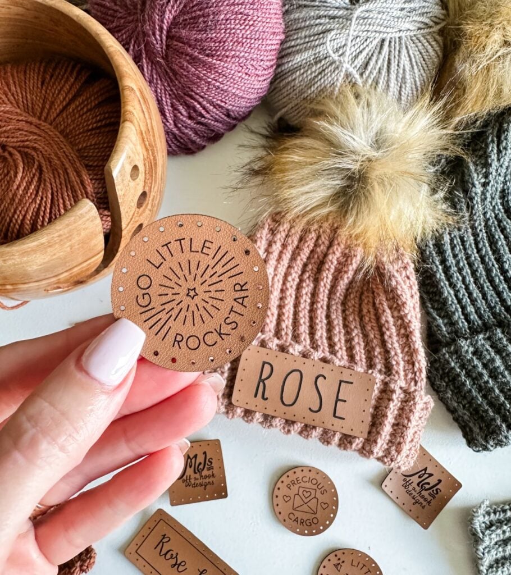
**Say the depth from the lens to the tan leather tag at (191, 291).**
361 millimeters

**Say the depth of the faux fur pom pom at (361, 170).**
426 millimeters

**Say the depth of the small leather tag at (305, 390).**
435 millimeters

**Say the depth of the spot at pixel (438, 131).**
427 millimeters

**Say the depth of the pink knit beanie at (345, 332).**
450 millimeters

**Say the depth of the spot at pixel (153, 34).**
405 millimeters

